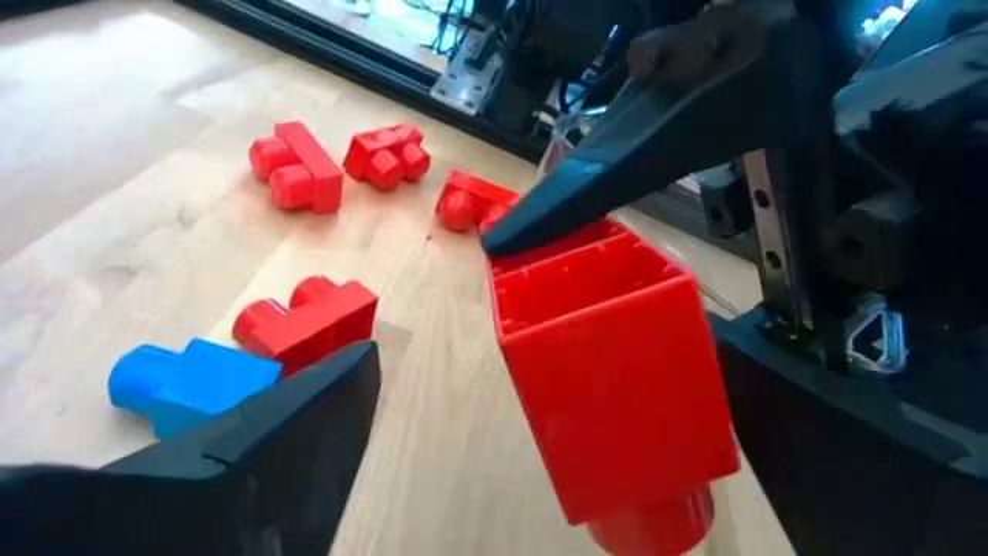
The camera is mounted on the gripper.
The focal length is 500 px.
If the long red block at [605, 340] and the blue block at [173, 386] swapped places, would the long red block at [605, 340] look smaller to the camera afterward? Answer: yes
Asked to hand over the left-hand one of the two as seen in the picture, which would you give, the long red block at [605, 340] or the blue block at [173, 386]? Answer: the blue block
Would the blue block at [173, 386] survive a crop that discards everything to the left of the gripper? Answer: no
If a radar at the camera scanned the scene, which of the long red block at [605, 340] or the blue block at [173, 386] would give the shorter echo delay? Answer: the long red block
